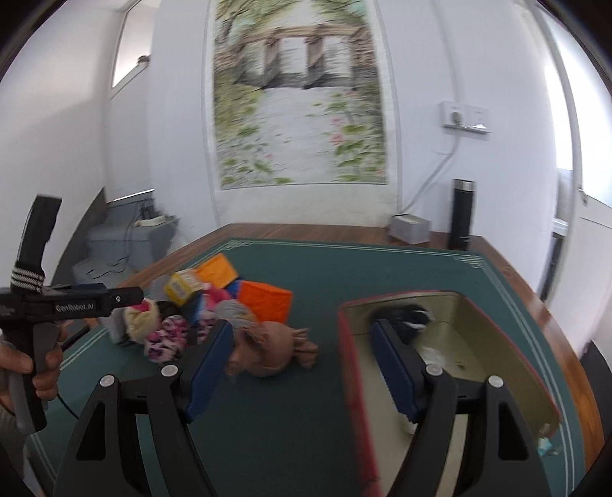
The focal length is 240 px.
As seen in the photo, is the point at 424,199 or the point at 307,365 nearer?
the point at 307,365

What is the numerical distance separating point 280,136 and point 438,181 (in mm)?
561

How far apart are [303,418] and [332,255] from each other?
40.7 cm

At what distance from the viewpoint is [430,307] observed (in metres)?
0.280

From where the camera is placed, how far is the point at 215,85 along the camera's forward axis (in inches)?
28.31

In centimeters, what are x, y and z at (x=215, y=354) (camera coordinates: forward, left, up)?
(8.8, 3.6, -3.9)

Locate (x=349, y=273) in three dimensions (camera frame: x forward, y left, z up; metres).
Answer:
(0.464, -0.098, -0.026)

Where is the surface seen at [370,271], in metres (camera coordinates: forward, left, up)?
(0.470, -0.144, -0.021)

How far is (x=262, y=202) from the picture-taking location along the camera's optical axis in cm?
87.3

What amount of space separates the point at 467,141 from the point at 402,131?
226 millimetres

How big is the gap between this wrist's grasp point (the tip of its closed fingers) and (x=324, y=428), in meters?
0.135

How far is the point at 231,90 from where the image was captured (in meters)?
0.714

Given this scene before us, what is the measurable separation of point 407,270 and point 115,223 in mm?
1890

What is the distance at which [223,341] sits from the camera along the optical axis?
0.326 feet

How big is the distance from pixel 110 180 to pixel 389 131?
1.889 m

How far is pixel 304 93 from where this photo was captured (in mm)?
658

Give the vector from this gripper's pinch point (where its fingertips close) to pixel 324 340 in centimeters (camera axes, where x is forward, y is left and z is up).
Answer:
(17.1, -3.1, -6.9)

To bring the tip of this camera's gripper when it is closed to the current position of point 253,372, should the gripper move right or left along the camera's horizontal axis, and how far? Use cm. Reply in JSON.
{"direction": "left", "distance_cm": 5.3}

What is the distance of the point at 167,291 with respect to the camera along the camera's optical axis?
343mm

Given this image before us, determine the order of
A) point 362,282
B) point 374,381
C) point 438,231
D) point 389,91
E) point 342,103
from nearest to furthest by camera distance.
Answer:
point 374,381 → point 362,282 → point 389,91 → point 342,103 → point 438,231

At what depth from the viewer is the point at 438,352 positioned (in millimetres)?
244

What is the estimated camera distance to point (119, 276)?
36.84 inches

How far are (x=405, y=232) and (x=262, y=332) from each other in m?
0.525

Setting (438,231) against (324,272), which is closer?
(324,272)

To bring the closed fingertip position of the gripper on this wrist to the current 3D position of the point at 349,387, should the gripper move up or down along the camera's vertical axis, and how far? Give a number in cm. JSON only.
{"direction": "down", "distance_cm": 8.6}

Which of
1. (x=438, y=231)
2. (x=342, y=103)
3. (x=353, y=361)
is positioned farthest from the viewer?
(x=438, y=231)
